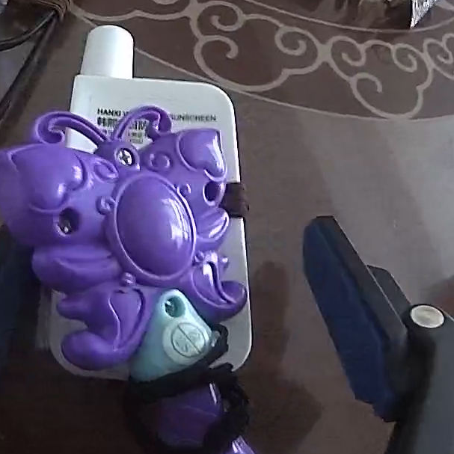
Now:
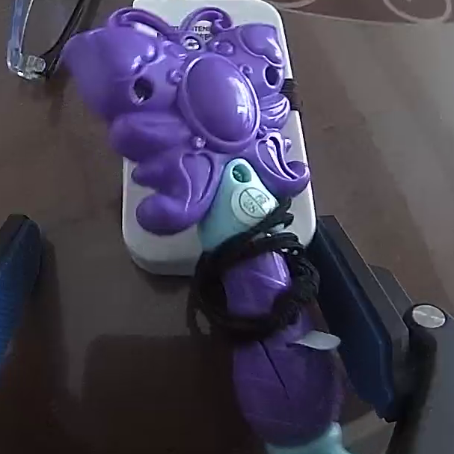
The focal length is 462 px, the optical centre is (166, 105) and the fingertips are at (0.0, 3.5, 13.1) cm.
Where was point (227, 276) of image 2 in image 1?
[158, 405]
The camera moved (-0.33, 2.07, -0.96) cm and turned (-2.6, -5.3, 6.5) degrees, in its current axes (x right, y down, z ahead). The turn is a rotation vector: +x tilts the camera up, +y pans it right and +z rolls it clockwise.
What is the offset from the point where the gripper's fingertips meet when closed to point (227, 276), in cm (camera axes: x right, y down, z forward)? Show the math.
In image 1: (158, 405)
Lens distortion: too large to triangulate
Estimated depth ≈ 9.0 cm
Right of the camera ≈ 1.3 cm
Down from the camera ≈ 3.5 cm
Offset = (right, down, depth) - fingertips = (1.3, 3.5, 9.0) - (0.0, 3.5, 13.1) = (1.3, 0.0, -4.1) cm
Between the fingers? maybe
